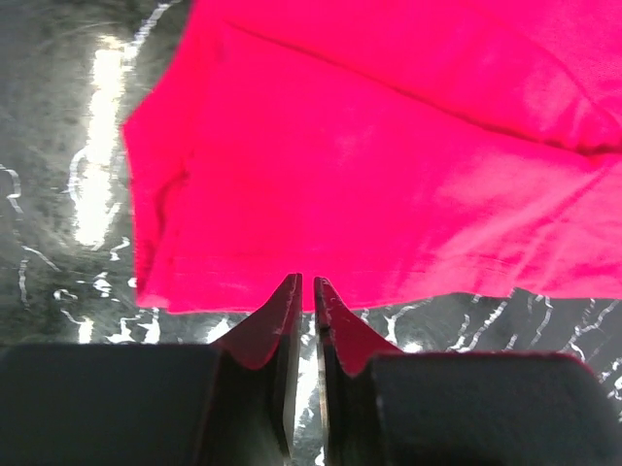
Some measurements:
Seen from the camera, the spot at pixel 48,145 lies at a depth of 142 mm.
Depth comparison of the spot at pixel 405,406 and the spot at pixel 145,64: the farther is the spot at pixel 145,64.
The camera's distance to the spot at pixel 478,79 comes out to 172 mm.
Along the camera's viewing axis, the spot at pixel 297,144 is 167 mm out.
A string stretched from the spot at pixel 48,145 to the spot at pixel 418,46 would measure 153 mm.
